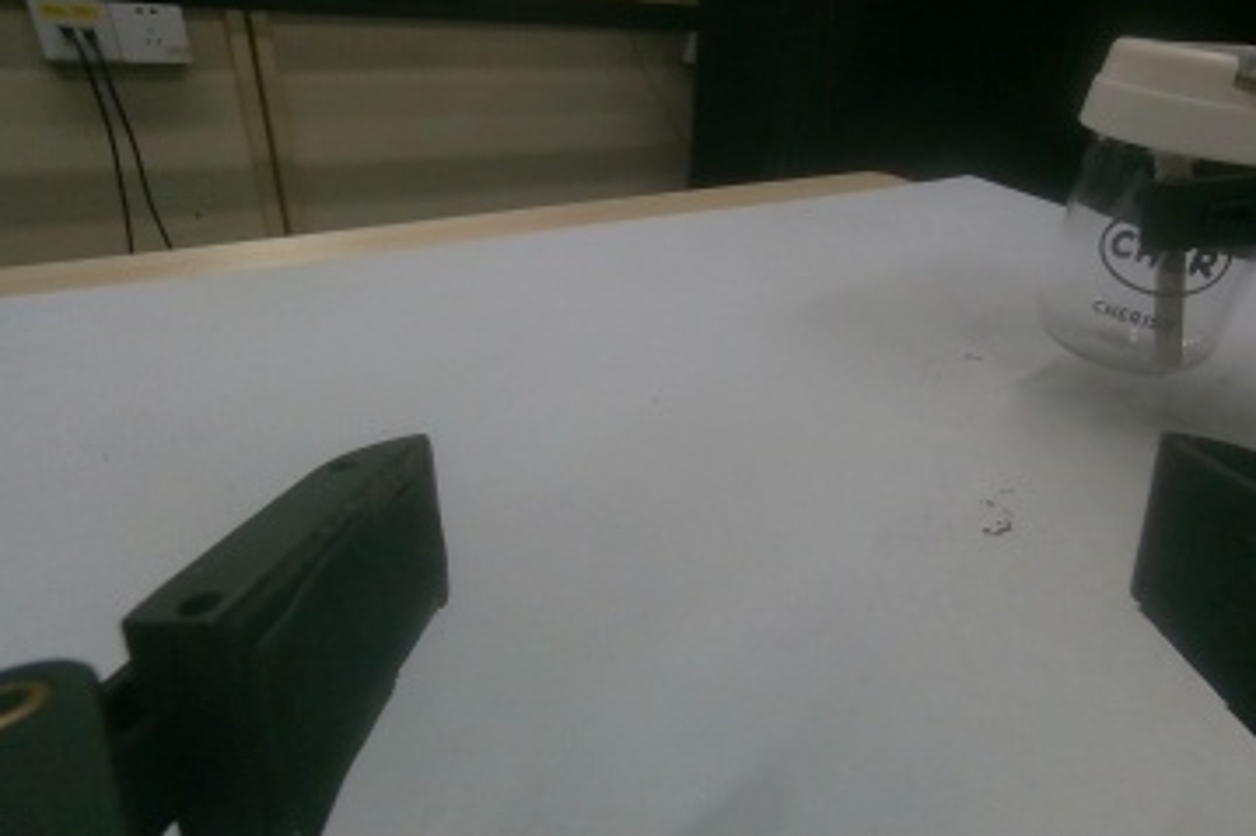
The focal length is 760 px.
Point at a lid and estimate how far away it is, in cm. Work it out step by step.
Position in the image: (1247, 106)
Edge pixels: (1216, 157), (1230, 46)
Span in pixels = √((1230 - 1216)² + (157 - 46)²) = 112 px
Actual span ≈ 3.3 cm
Depth = focal length · actual span / span in pixels = 760 · 3.3 / 112 = 22.4 cm
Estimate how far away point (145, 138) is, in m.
1.173
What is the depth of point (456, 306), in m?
0.339
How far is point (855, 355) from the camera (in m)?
0.343
